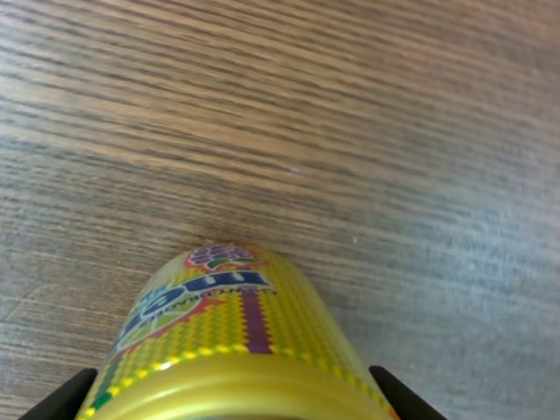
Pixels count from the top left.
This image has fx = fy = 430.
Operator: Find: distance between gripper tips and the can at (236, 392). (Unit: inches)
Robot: around 1.6 inches
